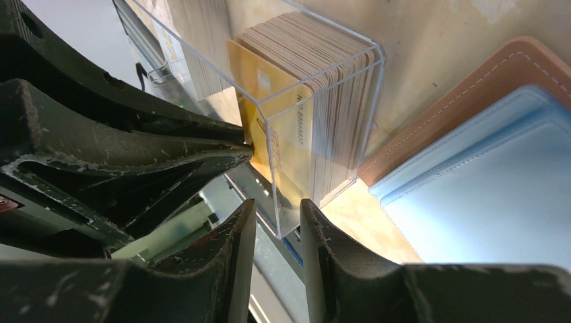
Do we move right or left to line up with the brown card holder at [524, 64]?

Right

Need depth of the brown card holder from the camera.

7.3 centimetres

